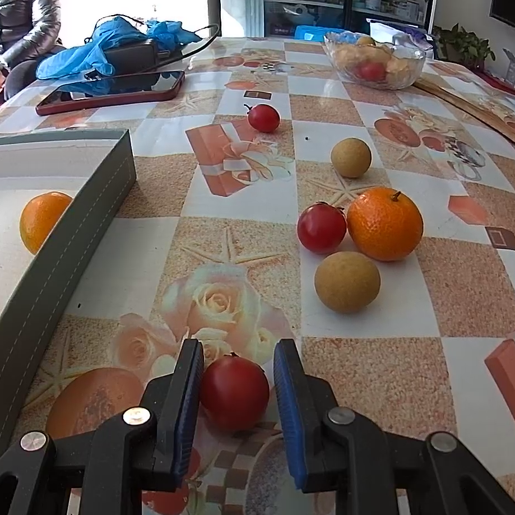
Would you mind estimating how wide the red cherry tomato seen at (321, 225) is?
0.022 metres.
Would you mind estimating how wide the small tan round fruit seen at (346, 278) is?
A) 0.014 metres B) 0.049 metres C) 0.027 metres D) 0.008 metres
C) 0.027 metres
